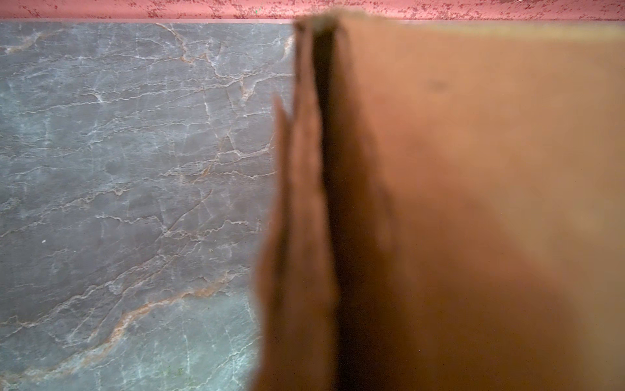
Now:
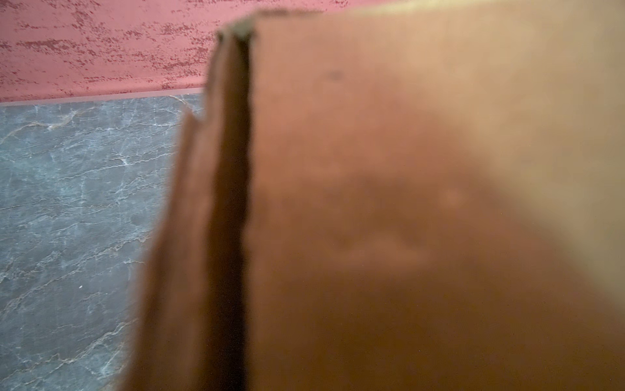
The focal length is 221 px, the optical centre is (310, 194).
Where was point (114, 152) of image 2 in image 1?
[86, 87]
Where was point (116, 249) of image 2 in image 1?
[87, 201]
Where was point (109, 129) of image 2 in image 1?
[81, 58]
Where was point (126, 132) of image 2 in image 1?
[101, 64]
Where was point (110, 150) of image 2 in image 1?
[82, 83]
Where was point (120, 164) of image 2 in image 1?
[94, 101]
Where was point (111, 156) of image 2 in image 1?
[82, 91]
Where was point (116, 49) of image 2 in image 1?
out of view
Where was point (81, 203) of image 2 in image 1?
[46, 144]
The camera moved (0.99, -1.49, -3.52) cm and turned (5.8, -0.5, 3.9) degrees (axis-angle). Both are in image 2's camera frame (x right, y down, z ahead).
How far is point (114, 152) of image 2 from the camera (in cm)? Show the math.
Match in image 1: (86, 87)
Lens distortion: small, but non-square pixels can throw off triangulation
Estimated depth ~ 25.7 cm
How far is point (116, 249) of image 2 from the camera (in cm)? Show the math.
Match in image 1: (87, 201)
Lens distortion: small
With the camera's turn undone = (87, 201) rotated by (-5.8, 0.5, -3.9) degrees = (90, 239)
Disparity in x = 90 - 116 = -26 px
Pixels from centre = 90 - 310 = -220 px
Depth = (focal length * move right - pixels from centre * move ahead) / disparity = (221 * 0.99 - (-220) * (-3.52)) / (-26) = (218.79 - 774.4) / (-26) = -555.61 / (-26) = 21.4 cm
